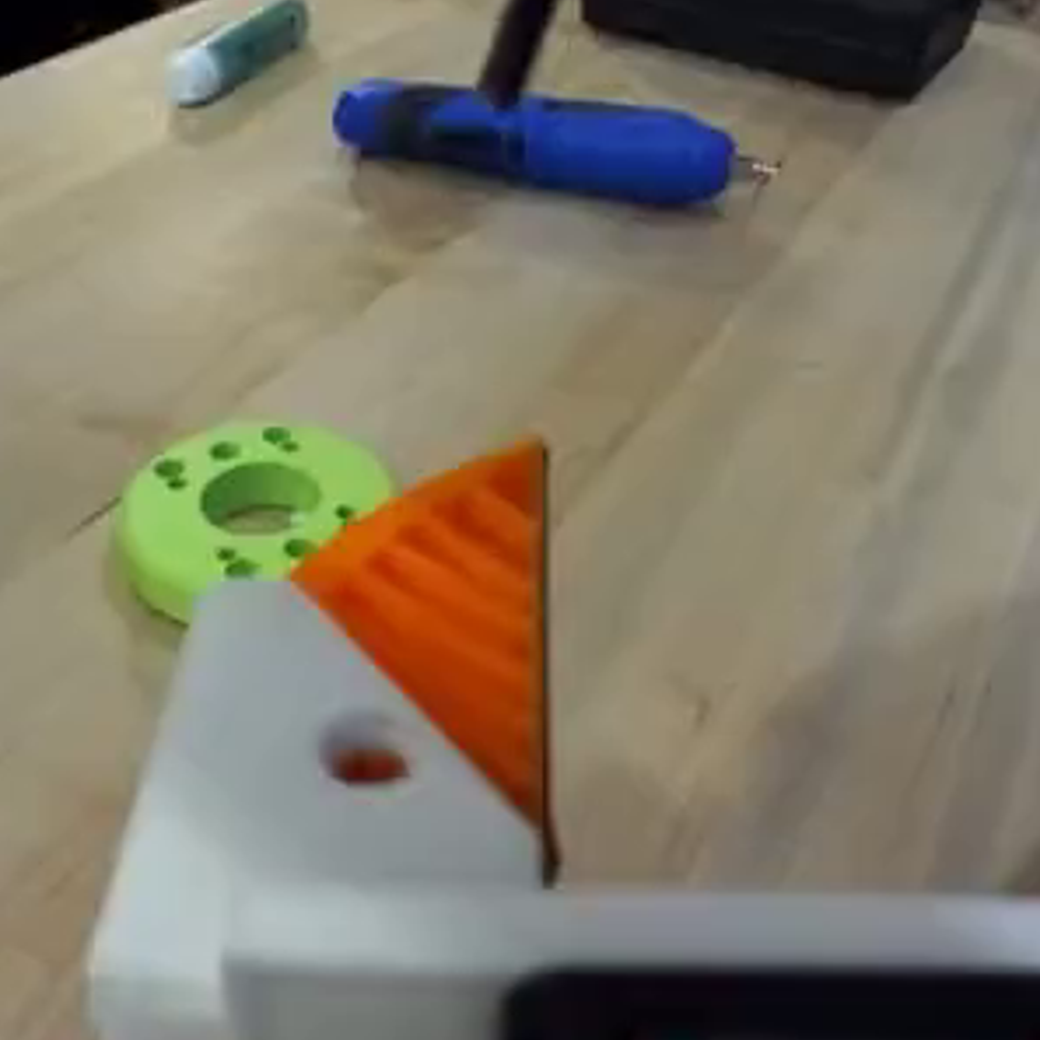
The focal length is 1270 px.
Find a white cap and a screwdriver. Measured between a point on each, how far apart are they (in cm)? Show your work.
White cap: pixel (197, 75), depth ≈ 70.2 cm
Screwdriver: pixel (632, 152), depth ≈ 61.7 cm
Gap in the image plane ≈ 24.0 cm
Depth gap = 70.2 − 61.7 = 8.5 cm
Distance = √(gap in the image plane² + depth gap²) = √(24.0² + 8.5²) = 25.5 cm
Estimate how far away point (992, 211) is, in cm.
66.1
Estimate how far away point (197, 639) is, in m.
0.14
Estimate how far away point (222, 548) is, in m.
0.39
